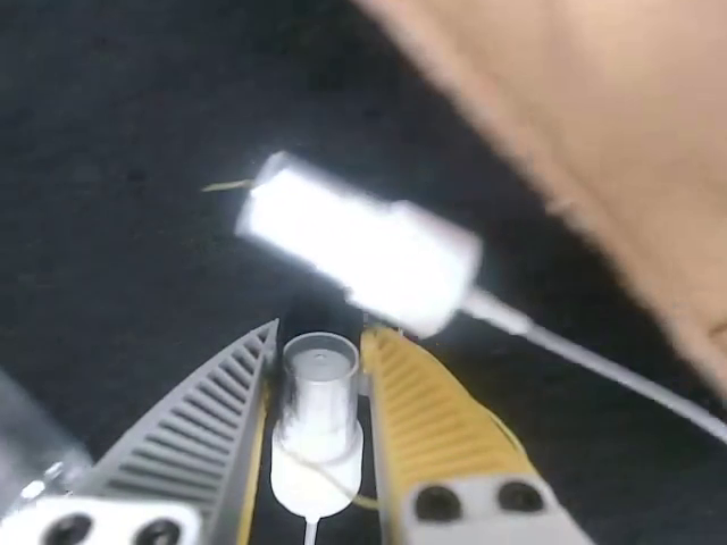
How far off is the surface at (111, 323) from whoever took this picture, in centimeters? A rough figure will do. 14
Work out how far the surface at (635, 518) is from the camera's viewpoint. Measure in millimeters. 159
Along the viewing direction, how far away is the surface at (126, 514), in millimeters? 72
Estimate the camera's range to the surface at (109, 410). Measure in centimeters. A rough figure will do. 15
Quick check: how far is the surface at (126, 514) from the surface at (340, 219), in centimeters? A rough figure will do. 6
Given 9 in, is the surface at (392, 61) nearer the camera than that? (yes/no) Yes.
